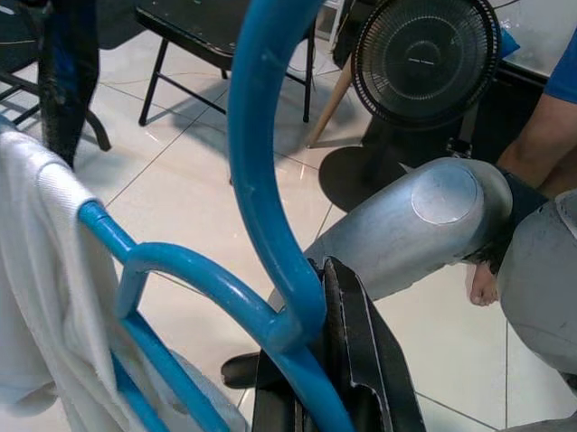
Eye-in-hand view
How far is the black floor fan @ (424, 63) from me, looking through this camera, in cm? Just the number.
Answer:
84.6
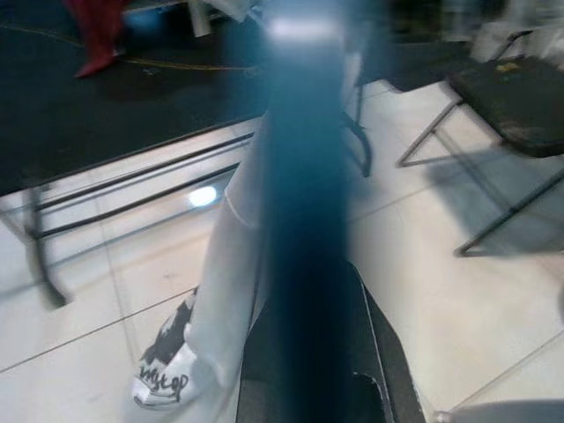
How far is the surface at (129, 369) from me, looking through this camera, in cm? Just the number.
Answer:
77.4
